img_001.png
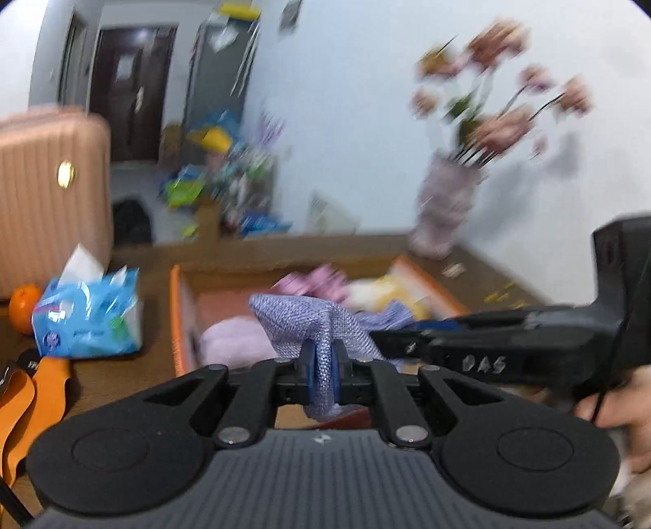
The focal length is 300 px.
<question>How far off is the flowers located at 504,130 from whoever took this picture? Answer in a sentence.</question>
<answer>Seen from the camera, the flowers located at 504,130 lie at a depth of 415 mm.</answer>
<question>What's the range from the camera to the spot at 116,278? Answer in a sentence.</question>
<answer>Relative to the camera, the spot at 116,278 sits at a depth of 281 mm.</answer>
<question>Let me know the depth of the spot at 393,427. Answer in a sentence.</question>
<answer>From the viewpoint of this photo, the spot at 393,427 is 62 mm away.</answer>
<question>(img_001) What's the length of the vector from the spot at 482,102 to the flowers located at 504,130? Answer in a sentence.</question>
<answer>The real-world distance between the spot at 482,102 and the flowers located at 504,130 is approximately 412 mm.</answer>
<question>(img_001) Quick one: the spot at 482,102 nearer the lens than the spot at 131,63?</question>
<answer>yep</answer>
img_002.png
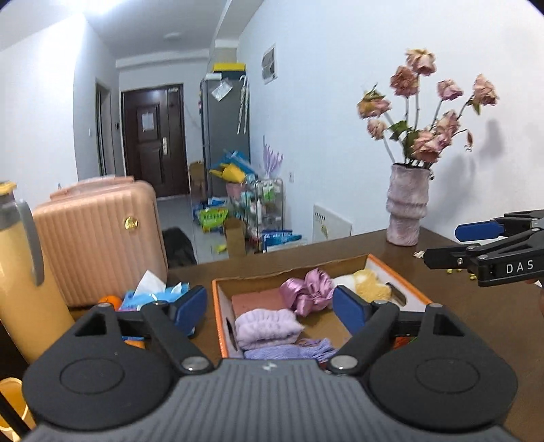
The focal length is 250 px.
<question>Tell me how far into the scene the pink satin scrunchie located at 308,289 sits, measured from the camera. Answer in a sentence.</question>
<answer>Measured from the camera, the pink satin scrunchie located at 308,289 is 421 mm away.</answer>
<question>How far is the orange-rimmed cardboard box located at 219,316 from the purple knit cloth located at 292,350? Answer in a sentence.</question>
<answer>As the crow flies, the orange-rimmed cardboard box located at 219,316 to the purple knit cloth located at 292,350 is 116 mm.</answer>
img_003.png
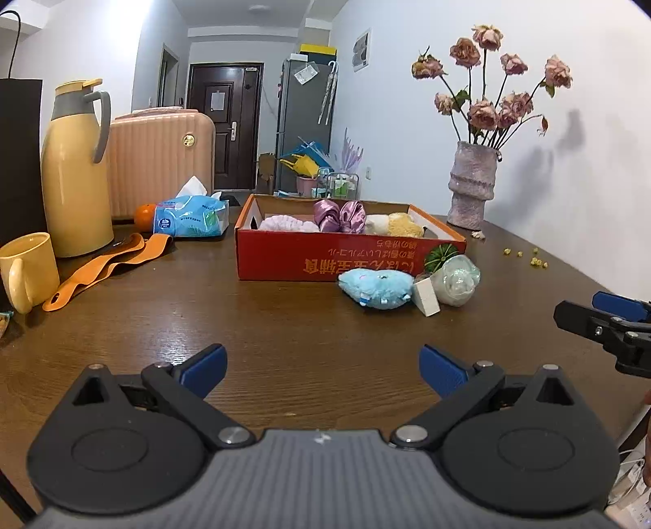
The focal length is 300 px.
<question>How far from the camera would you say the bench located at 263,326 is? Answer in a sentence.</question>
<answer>Measured from the camera, the bench located at 263,326 is 312 mm away.</answer>
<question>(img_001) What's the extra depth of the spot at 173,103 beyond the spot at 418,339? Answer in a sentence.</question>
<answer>Depth-wise, the spot at 173,103 exceeds the spot at 418,339 by 3320 mm.</answer>
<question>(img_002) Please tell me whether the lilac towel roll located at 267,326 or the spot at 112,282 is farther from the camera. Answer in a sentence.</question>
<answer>Comparing how far the lilac towel roll located at 267,326 and the spot at 112,282 are from the camera, the farther is the spot at 112,282.</answer>
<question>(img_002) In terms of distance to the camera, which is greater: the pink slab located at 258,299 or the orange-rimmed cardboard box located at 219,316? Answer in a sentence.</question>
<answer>Out of the pink slab located at 258,299 and the orange-rimmed cardboard box located at 219,316, the one further from the camera is the pink slab.</answer>
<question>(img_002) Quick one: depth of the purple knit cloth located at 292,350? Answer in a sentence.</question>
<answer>The purple knit cloth located at 292,350 has a depth from the camera of 325 mm.</answer>
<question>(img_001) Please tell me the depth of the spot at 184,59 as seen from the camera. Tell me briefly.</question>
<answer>The depth of the spot at 184,59 is 3168 mm.</answer>
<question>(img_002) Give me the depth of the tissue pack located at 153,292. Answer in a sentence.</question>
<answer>The distance between the lens and the tissue pack located at 153,292 is 396 mm.</answer>
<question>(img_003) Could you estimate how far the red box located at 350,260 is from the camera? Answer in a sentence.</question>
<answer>Relative to the camera, the red box located at 350,260 sits at a depth of 404 mm.</answer>
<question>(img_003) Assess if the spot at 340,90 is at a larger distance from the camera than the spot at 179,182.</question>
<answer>yep</answer>
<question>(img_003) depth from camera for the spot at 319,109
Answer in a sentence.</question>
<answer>The camera sees the spot at 319,109 at a depth of 2887 mm.</answer>
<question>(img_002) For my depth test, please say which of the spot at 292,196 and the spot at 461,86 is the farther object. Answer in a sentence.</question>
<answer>Of the spot at 292,196 and the spot at 461,86, the one sitting further away is the spot at 292,196.</answer>
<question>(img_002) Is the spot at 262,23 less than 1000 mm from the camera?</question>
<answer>nope</answer>
